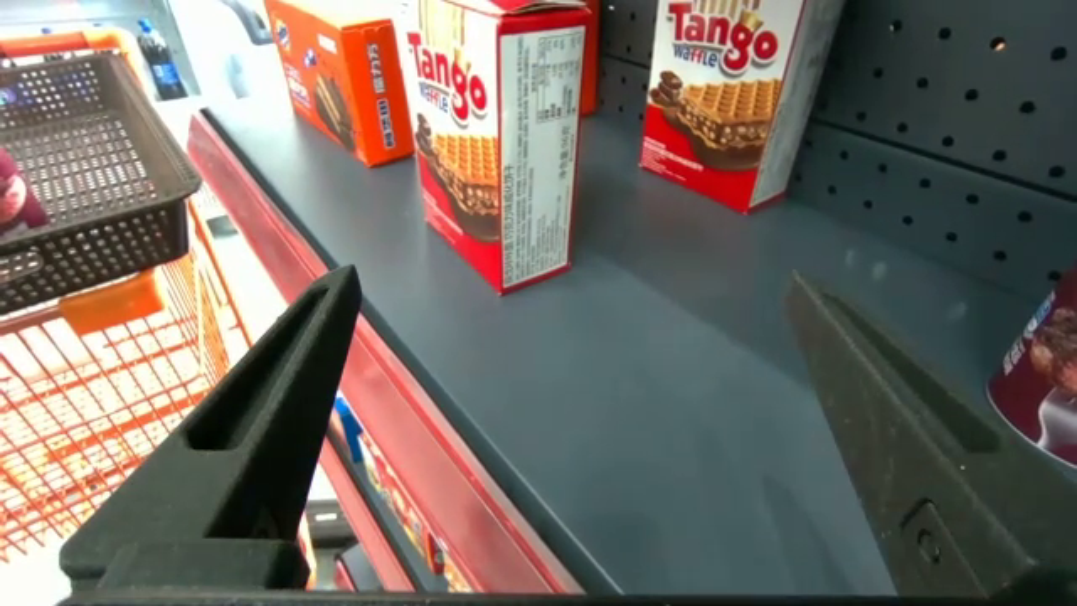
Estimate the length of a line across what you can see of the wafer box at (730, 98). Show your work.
Actual size ≈ 9.7 cm
Opposite edges: (648, 88), (810, 108)
Size in pixels = sqrt((810 - 648)^2 + (108 - 88)^2) = 163 px
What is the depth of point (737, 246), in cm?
31.7
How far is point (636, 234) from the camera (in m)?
0.326
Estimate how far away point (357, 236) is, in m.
0.327
